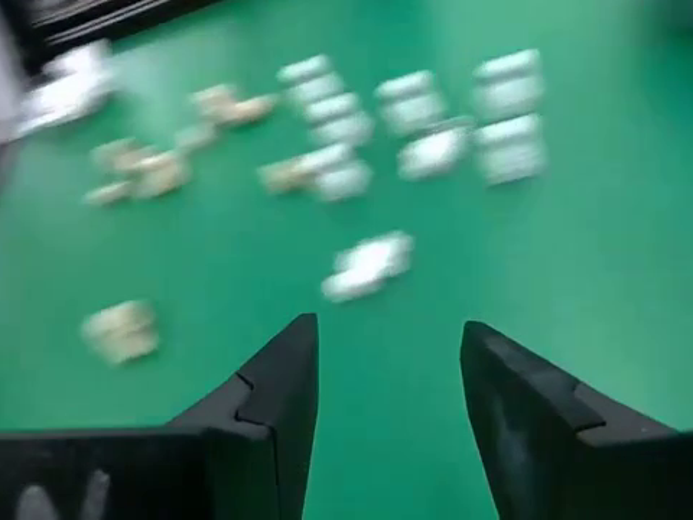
What's the spatial distance between point [186, 328] and point [477, 293] in cm? Answer: 15.6 cm
Depth to point [186, 328], please. (Unit: cm) Answer: 25.9 cm
What's the camera's distance to point [488, 179] in cm? Answer: 24.9 cm
Find the real distance, not the image one, between point [659, 194] and point [280, 379]. (Unit: cm) Answer: 21.6 cm
What's the depth to point [659, 194] in cm? Answer: 21.7 cm
Compute the depth difference, point [477, 293] minus point [280, 379]. (Unit: cm) Answer: 14.3 cm
Q: distance between point [488, 179] and point [373, 332] in cm? Answer: 10.3 cm
Range to point [136, 195] in cm? Answer: 33.4 cm
